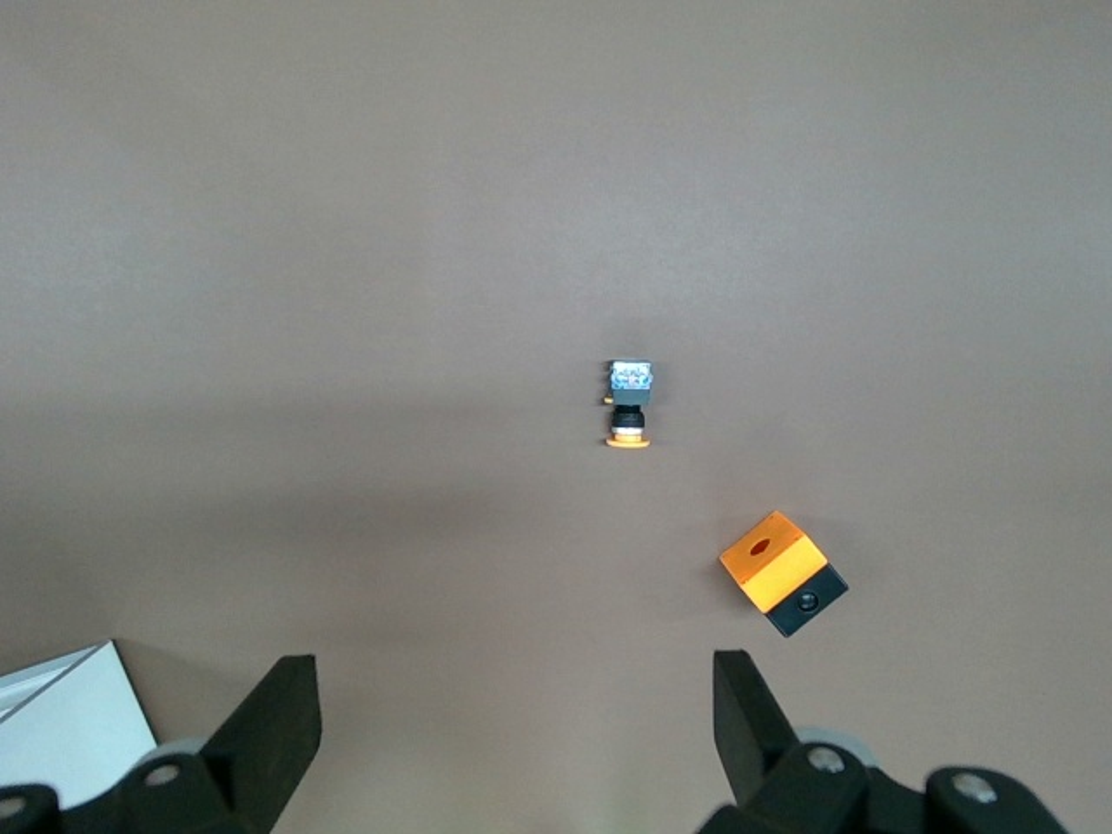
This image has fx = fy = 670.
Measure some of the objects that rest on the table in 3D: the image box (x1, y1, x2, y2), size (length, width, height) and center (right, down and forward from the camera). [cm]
- orange and black block: [719, 511, 848, 636]; [7.3, 7.1, 7.8]; [20.0, 13.6, 60.5] cm
- small toy figure: [605, 360, 653, 448]; [7.5, 3.4, 2.8]; [6.4, -1.2, 60.4] cm

